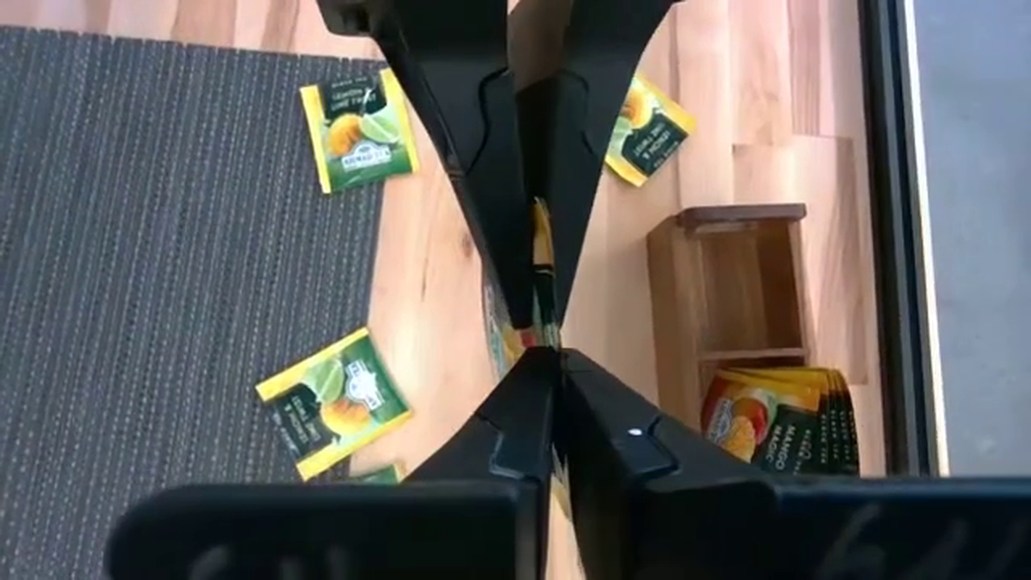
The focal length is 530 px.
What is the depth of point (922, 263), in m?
0.338
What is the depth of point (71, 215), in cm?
34.1
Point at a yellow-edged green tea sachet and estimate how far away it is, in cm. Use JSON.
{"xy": [356, 111], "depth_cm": 35.5}
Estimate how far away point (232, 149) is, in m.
0.352
